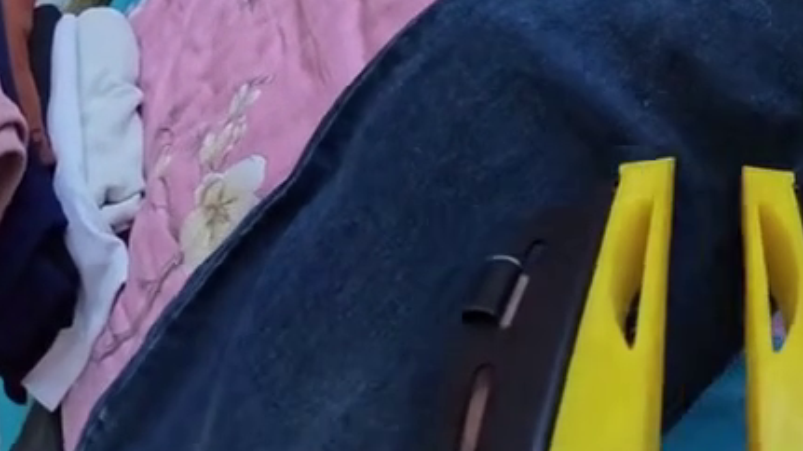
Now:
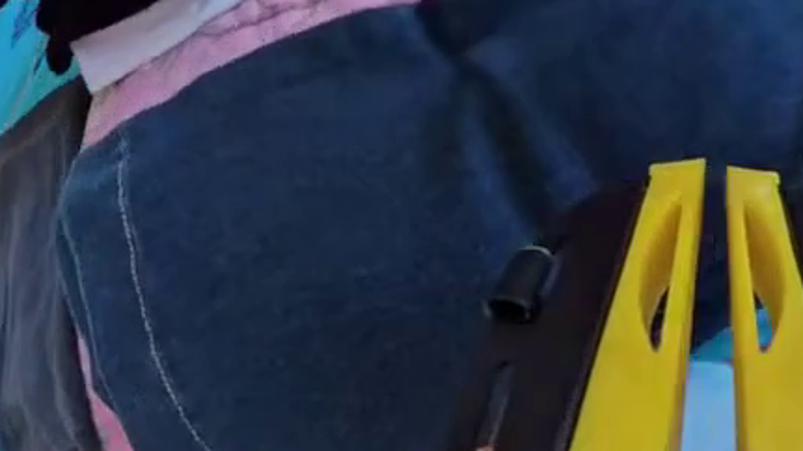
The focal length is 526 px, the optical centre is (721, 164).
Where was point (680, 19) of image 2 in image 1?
[291, 360]
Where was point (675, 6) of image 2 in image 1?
[286, 343]
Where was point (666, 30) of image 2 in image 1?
[283, 377]
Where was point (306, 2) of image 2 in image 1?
[132, 332]
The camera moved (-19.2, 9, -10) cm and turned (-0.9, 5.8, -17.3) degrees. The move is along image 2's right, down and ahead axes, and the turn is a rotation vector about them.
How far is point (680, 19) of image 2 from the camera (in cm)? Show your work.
Same point in image 1: (291, 360)
Lens distortion: too large to triangulate
Estimated depth ≈ 25.0 cm
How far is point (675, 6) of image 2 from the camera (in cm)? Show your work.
Same point in image 1: (286, 343)
Lens distortion: too large to triangulate
Estimated depth ≈ 25.2 cm
